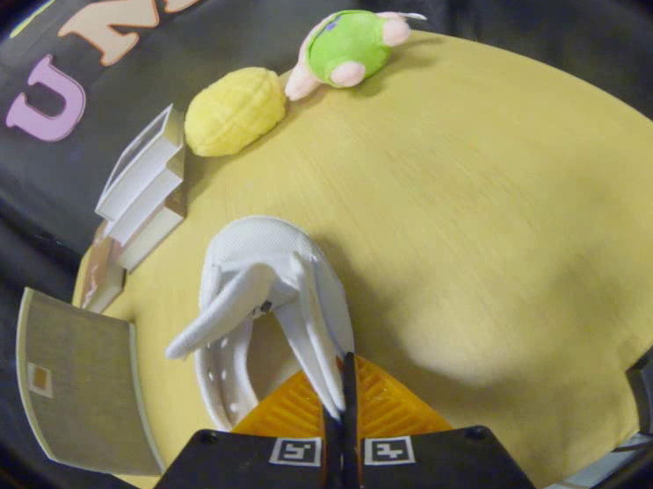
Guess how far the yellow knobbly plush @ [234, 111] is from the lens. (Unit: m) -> 0.334 m.
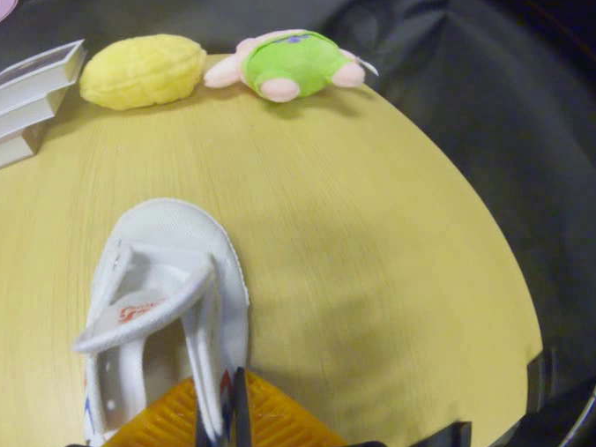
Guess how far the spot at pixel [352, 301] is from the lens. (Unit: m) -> 0.208 m.
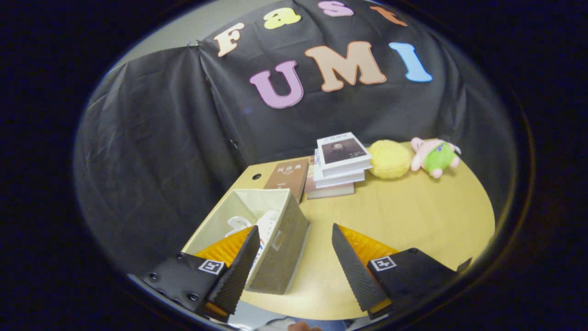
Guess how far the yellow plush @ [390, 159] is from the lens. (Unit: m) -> 0.429 m.
